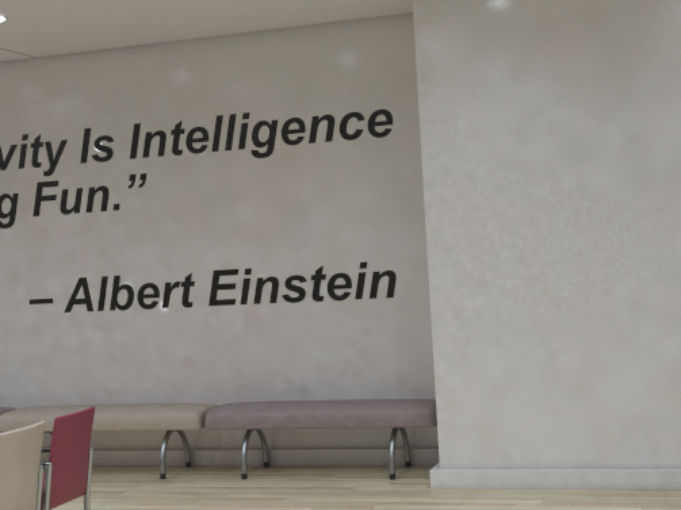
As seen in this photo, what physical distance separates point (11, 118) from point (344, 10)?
3249mm

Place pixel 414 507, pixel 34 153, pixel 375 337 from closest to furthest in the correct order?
pixel 414 507
pixel 375 337
pixel 34 153

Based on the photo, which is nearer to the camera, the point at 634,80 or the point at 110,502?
the point at 634,80

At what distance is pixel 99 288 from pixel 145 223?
2.30 feet

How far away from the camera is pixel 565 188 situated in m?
8.16

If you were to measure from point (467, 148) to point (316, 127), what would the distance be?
1.64m

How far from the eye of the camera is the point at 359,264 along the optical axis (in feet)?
31.1

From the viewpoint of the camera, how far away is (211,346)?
9.86 m

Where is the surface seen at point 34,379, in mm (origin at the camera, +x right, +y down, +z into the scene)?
(-2647, 1077, 10346)

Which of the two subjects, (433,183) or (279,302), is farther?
(279,302)

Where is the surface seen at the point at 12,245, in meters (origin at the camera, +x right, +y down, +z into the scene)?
(-2.84, -0.08, 10.38)

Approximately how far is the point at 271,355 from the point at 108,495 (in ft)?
5.73

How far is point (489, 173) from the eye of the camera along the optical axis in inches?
327

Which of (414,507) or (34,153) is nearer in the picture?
(414,507)

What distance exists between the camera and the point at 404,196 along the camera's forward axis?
9359 mm

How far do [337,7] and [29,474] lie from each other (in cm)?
427

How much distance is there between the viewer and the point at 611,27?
8052 millimetres

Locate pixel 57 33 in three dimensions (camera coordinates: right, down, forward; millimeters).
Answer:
(-2173, -1705, 9196)

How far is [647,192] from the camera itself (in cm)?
801

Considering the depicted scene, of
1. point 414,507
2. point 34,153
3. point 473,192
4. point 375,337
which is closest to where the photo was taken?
point 414,507

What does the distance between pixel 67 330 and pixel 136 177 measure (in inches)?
57.4

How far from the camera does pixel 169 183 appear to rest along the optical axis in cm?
994

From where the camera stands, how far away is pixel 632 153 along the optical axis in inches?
316
